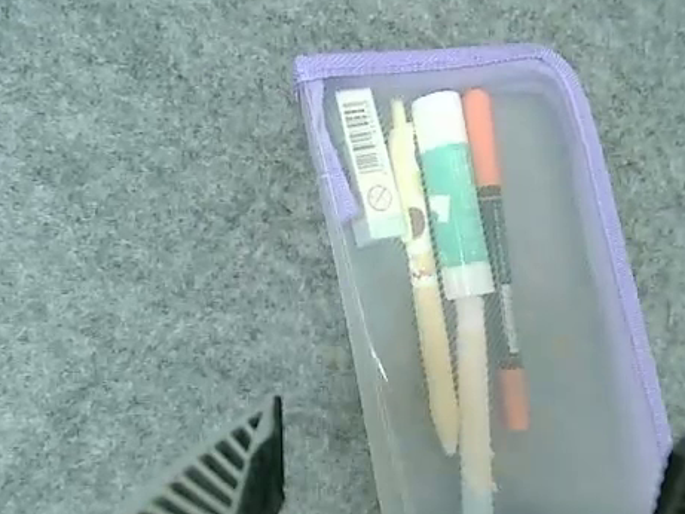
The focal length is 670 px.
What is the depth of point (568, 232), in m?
0.290
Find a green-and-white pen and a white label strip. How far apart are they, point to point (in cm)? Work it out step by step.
Green-and-white pen: at (455, 207), depth ≈ 27.4 cm
White label strip: at (370, 177), depth ≈ 26.9 cm
Offset across the image ≈ 3.7 cm
Depth offset = 27.4 - 26.9 = 0.5 cm
Straight-line distance = √(offset across the image² + depth offset²) = √(3.7² + 0.5²) = 3.7 cm
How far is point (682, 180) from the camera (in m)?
0.304
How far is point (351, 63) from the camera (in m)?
0.270
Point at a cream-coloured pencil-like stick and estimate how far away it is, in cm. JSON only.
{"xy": [428, 333], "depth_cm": 27.2}
